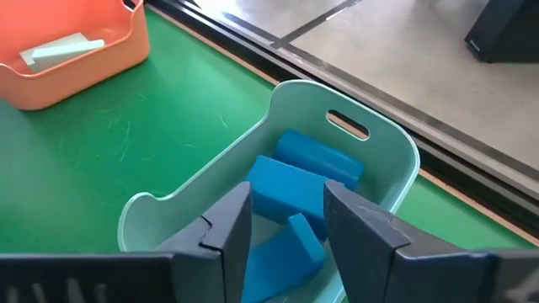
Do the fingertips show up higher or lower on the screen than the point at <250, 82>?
In the image, the fingertips appear lower than the point at <250, 82>.
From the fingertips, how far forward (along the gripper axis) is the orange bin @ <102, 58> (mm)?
Something like 169 mm.
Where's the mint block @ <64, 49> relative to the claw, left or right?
Going by the photo, left.
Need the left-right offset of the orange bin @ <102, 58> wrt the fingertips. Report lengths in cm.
Best guess: 16.4 cm to the left.
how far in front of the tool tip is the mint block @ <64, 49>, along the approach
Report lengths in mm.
Something like 186 mm.
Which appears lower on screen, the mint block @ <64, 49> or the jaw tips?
The jaw tips are lower in the image.
